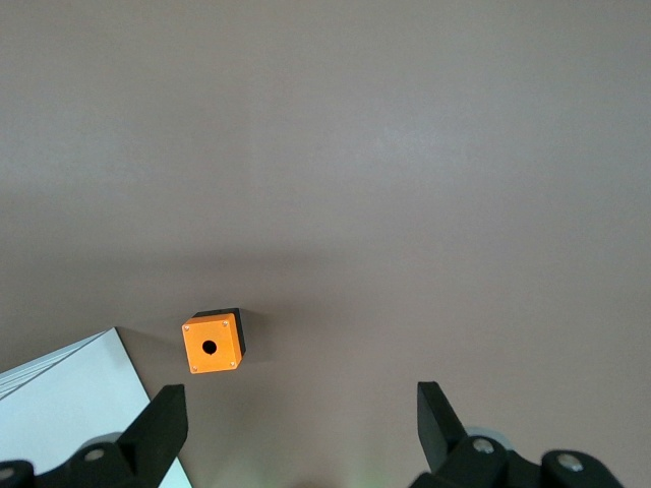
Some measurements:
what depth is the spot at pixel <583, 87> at Around 0.578 metres.
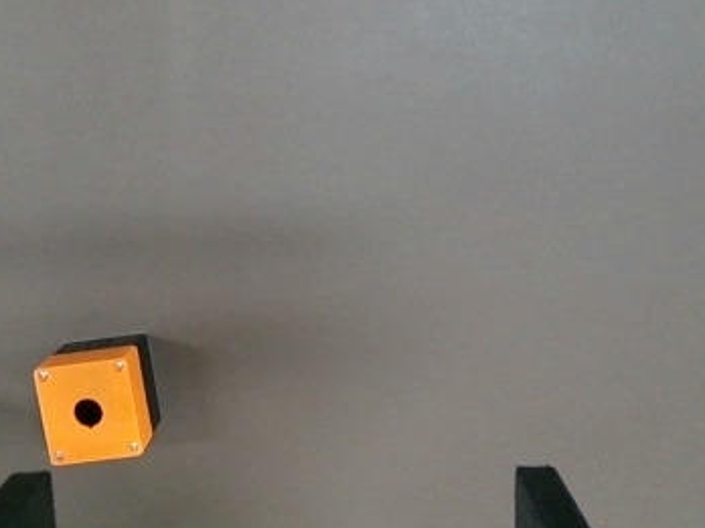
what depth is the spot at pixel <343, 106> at Around 0.611 metres.
